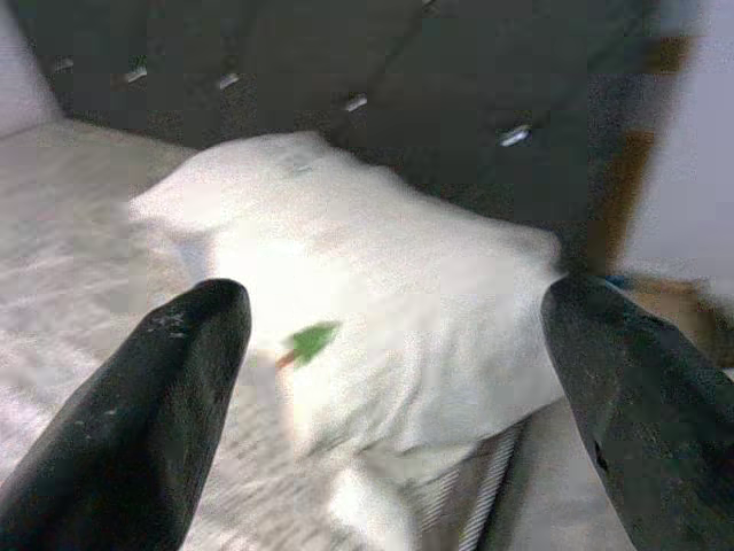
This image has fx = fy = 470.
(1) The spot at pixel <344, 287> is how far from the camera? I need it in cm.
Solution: 45.4 centimetres
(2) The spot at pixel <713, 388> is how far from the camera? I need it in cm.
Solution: 6.1 centimetres
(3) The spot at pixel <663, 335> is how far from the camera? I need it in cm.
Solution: 7.1 centimetres
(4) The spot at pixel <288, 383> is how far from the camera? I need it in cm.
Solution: 40.2 centimetres
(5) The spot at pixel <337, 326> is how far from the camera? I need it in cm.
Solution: 42.7 centimetres
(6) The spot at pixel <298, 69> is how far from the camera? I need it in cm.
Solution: 79.3 centimetres
